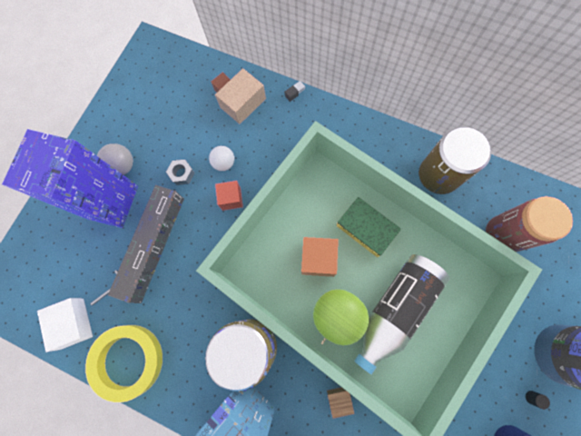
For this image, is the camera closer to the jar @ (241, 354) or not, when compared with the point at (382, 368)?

Yep.

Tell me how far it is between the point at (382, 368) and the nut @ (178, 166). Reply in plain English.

Measured in 3D, the distance from the point at (382, 368) to the nut @ (178, 166) is 478 mm.

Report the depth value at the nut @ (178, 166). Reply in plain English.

The nut @ (178, 166) lies at roughly 650 mm from the camera.

